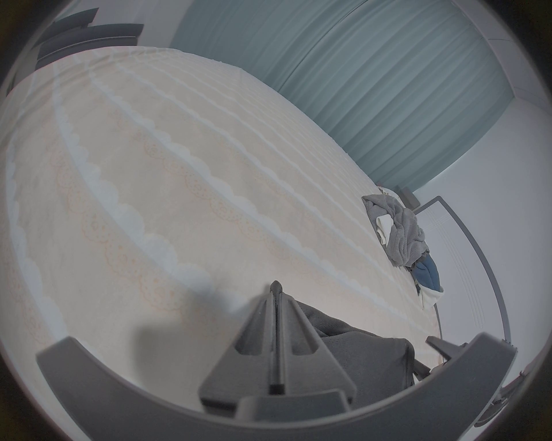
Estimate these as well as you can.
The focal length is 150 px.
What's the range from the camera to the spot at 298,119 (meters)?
0.578 meters or so.
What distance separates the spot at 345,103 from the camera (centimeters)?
Approximately 99.8 centimeters.
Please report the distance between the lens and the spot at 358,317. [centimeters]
The camera is 14.6 centimeters from the spot at 358,317.
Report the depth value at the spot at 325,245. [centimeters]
Roughly 18.0 centimeters.
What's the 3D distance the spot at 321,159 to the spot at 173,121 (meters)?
0.362 meters or so.
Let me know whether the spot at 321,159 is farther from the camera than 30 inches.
no
